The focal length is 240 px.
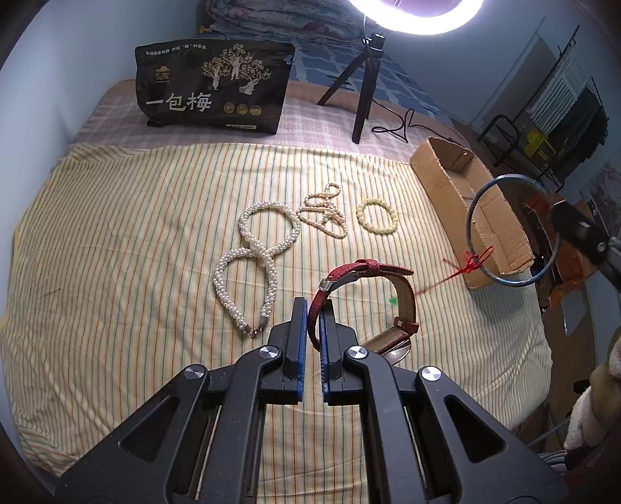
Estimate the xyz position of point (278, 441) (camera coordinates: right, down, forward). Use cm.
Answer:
(-2.9, 17.7, 16.0)

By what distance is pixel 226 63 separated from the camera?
0.24 m

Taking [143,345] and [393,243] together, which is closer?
[143,345]

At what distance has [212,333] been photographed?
19.4 centimetres

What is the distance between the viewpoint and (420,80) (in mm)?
1385

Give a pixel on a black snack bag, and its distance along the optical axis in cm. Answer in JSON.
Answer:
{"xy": [212, 89], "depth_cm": 26.7}

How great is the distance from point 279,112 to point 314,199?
14.6cm

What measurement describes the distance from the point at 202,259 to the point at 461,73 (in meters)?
2.17

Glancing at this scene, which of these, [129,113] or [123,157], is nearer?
[123,157]

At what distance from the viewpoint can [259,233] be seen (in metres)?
0.26

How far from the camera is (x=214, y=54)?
0.22 meters

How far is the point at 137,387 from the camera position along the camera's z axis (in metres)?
0.15

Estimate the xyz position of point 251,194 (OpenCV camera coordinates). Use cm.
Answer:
(-7.1, -6.0, 27.6)

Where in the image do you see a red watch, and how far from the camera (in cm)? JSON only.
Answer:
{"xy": [369, 299], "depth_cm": 24.9}

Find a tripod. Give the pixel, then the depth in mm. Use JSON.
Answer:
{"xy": [365, 89], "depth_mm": 339}

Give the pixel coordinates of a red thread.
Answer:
(472,266)

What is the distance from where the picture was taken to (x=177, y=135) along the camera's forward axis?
0.973 ft

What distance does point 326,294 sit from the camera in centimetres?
11.1

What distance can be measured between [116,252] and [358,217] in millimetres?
294

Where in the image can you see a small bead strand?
(324,211)

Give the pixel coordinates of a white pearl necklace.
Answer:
[252, 264]

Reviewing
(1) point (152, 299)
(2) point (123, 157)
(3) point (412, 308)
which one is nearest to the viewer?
(3) point (412, 308)

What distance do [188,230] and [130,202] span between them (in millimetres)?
92
